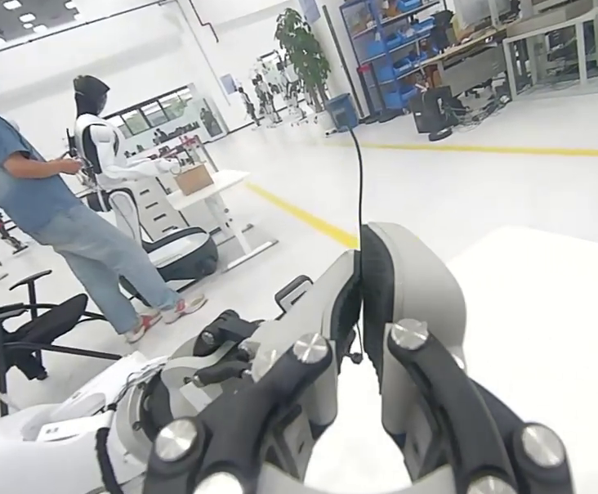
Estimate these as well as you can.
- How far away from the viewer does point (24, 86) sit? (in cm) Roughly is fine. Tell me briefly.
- Roughly 599 cm from the viewpoint.
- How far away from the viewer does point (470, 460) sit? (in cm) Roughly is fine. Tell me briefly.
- Roughly 6 cm from the viewpoint.
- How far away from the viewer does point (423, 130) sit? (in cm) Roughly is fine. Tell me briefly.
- Roughly 381 cm from the viewpoint.
